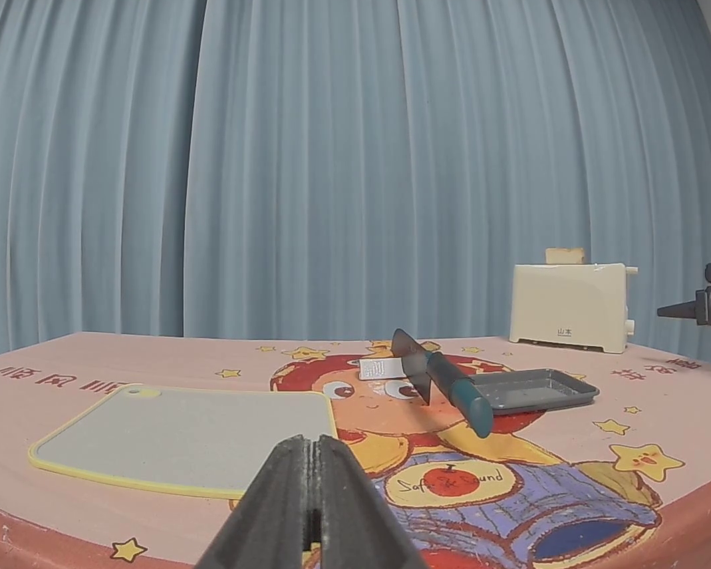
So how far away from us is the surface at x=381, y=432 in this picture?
Roughly 31.1 cm from the viewpoint.
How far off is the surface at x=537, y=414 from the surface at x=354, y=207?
That's roughly 95.7 cm.
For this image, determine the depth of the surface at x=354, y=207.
About 118.5 cm from the camera.
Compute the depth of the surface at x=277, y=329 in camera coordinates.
It's about 120.8 cm away.
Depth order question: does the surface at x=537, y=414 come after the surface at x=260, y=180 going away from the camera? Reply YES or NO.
NO
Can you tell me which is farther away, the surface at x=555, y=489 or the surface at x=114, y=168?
Farther: the surface at x=114, y=168
